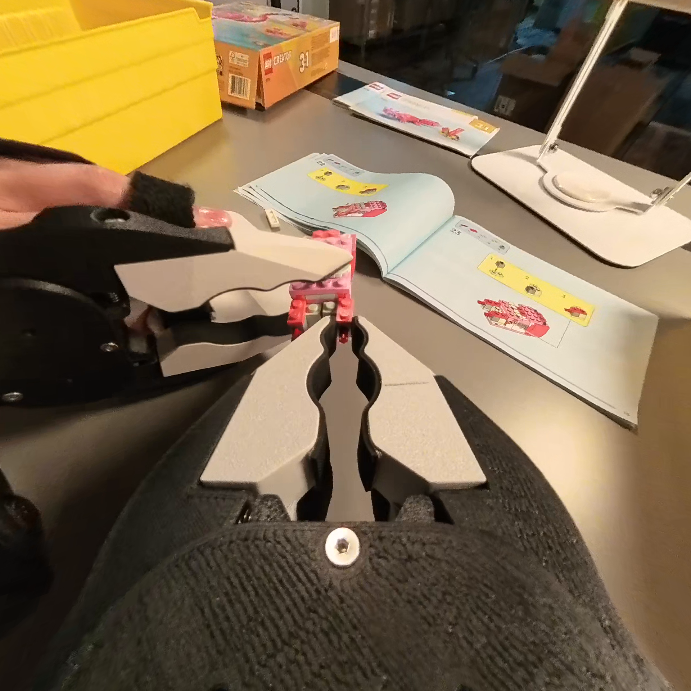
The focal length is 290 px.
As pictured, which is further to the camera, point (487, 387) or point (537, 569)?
point (487, 387)

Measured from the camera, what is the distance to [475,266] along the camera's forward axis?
0.26 m

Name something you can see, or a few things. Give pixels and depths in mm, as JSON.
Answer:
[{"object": "orange cardboard box", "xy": [276, 67], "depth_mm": 399}, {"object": "white stand", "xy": [560, 202], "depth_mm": 330}, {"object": "yellow bin", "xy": [112, 93], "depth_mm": 257}, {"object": "open instruction booklet", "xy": [430, 239], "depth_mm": 273}]

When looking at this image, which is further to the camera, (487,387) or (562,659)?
(487,387)

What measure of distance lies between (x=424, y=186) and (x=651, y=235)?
0.819 ft

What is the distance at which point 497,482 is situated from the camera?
6.4 centimetres

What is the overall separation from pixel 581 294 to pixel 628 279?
0.207ft

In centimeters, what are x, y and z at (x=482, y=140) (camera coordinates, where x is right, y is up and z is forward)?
(19.4, 29.0, 41.1)

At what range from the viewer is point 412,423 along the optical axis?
0.08 meters

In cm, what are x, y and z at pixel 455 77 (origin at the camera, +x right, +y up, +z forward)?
(112.0, 274.1, 296.2)

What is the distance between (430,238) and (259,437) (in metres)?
0.26

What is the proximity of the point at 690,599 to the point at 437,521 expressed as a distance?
0.18 meters

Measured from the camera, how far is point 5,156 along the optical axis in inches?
4.50

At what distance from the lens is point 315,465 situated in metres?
0.07

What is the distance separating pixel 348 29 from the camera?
2907mm

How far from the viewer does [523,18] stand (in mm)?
3468

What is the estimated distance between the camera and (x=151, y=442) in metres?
0.16

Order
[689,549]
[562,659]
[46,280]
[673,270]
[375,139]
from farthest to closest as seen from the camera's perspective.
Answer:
1. [375,139]
2. [673,270]
3. [689,549]
4. [46,280]
5. [562,659]
